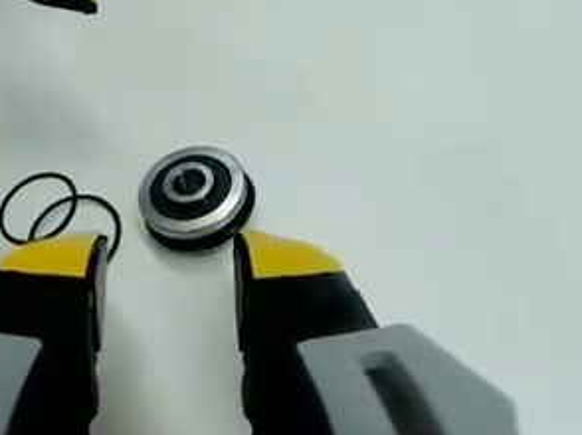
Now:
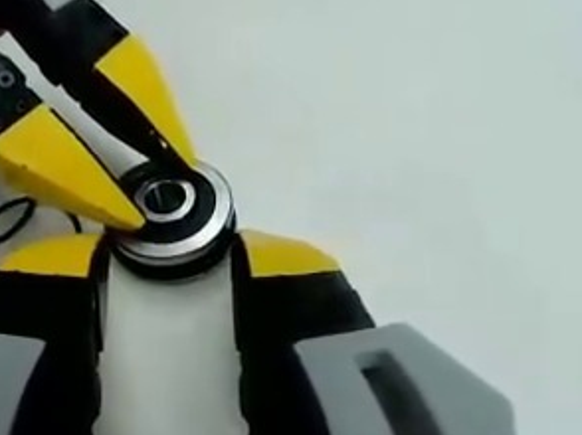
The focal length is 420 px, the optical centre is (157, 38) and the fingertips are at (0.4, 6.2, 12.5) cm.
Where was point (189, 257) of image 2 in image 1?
[212, 229]
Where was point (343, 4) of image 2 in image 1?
out of view
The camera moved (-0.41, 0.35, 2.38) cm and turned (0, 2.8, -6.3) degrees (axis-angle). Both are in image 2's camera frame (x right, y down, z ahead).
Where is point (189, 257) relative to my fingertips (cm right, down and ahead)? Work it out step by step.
In image 1: (212, 229)
Lens distortion: too large to triangulate
Depth ≈ 10.9 cm
Right of the camera ≈ 0.9 cm
Down from the camera ≈ 6.3 cm
Offset = (right, down, depth) - fingertips = (0.9, 6.3, 10.9) - (0.4, 6.2, 12.5) = (0.5, 0.1, -1.6) cm
Would closing now pinch that exact spot? yes
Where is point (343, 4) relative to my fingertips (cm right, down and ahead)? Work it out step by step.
In image 1: out of view, so can't triangulate
Depth ≈ 24.9 cm
Right of the camera ≈ 11.9 cm
Down from the camera ≈ -2.1 cm
Offset = (right, down, depth) - fingertips = (11.9, -2.1, 24.9) - (0.4, 6.2, 12.5) = (11.5, -8.3, 12.4) cm
Would closing now pinch that exact spot? no
